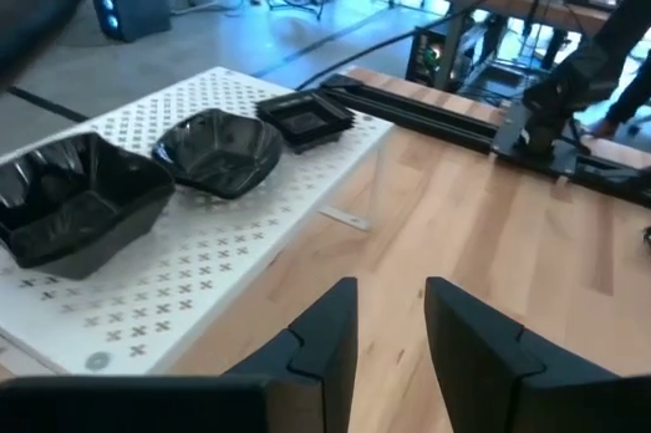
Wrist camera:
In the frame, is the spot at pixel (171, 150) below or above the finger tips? above
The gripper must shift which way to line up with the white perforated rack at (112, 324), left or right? left
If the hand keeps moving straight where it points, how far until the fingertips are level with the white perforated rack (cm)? approx. 7.7 centimetres
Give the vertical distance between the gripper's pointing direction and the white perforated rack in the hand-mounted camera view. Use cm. 6.0 centimetres down
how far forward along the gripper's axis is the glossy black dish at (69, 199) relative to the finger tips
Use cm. approx. 14.6 centimetres
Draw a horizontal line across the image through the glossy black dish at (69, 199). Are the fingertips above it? no
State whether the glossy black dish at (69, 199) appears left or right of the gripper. left
